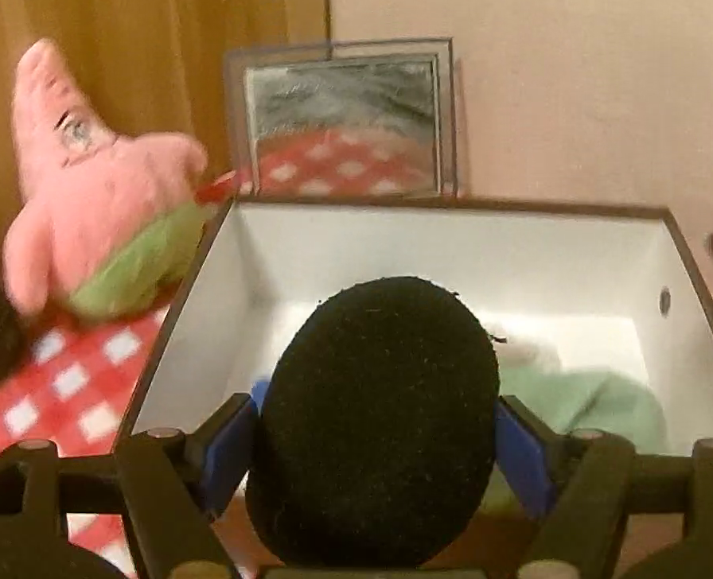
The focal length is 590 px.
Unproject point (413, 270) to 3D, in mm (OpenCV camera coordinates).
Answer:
(45, -15, 474)

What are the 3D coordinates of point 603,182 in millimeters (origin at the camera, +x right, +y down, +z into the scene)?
(227, -97, 507)

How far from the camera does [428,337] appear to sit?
0.148 metres

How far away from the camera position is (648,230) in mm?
414

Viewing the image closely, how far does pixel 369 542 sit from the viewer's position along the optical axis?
125 millimetres

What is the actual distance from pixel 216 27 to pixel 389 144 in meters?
0.228

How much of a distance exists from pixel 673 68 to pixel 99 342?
0.533 meters

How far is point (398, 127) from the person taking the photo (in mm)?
562

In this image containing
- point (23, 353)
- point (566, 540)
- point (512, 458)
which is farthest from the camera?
point (23, 353)

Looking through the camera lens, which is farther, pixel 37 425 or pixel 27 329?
pixel 27 329

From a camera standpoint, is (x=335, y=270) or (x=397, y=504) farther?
(x=335, y=270)

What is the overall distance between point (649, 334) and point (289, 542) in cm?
39.7

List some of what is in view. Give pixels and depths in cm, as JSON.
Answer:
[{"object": "pink star plush", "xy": [90, 188], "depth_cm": 43.9}, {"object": "pale green cloth", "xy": [599, 403], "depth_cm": 33.8}, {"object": "brown box", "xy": [201, 276], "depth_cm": 39.1}, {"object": "black foam ball", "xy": [380, 395], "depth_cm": 13.9}]

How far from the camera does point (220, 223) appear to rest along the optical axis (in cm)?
42.6

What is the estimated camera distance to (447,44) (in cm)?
53.3

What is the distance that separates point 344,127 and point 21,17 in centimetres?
32.8

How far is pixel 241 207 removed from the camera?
449 millimetres

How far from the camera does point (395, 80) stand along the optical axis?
0.543 m
